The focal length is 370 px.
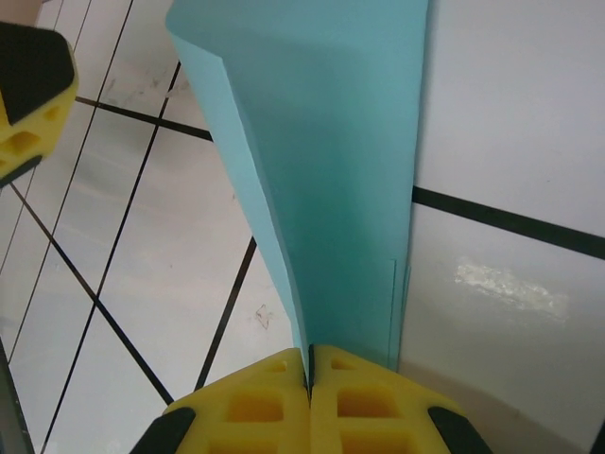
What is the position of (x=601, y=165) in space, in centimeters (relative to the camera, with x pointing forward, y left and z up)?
(7.0, -5.7, 1.2)

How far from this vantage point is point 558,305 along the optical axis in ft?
0.231

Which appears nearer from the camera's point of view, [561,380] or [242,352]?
[561,380]

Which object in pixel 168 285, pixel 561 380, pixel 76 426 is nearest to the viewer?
pixel 561 380

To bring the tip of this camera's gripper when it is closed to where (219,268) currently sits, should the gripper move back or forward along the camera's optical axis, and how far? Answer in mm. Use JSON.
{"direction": "forward", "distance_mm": 44}

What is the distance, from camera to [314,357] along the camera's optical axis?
8.2 centimetres

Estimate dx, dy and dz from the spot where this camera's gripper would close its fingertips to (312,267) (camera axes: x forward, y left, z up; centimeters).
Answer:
(1.1, -0.1, 2.4)

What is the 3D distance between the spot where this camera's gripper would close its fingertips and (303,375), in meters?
0.019

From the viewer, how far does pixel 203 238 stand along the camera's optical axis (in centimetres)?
14.7

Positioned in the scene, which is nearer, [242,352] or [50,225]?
[242,352]

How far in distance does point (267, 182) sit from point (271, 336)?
4.7cm

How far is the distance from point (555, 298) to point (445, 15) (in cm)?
7.5

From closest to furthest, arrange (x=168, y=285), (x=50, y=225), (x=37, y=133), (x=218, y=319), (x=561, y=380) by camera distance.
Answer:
(x=561, y=380) < (x=37, y=133) < (x=218, y=319) < (x=168, y=285) < (x=50, y=225)

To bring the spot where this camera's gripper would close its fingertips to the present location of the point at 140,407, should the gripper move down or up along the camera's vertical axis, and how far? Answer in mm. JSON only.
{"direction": "down", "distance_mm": 38}

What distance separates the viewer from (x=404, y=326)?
0.089m

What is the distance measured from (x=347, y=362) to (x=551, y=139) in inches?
2.49

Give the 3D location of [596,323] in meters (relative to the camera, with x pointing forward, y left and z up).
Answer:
(0.066, -0.053, -0.017)

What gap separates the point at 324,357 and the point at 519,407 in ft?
0.128

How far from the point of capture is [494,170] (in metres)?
0.083

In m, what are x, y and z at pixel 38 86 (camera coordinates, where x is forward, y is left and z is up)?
(0.101, 0.072, 0.039)

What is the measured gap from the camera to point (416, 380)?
85mm

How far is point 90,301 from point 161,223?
7.5 cm

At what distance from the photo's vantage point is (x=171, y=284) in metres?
0.155

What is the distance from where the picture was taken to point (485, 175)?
8.4cm

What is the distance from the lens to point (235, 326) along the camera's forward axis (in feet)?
0.413

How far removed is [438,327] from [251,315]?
0.061 meters
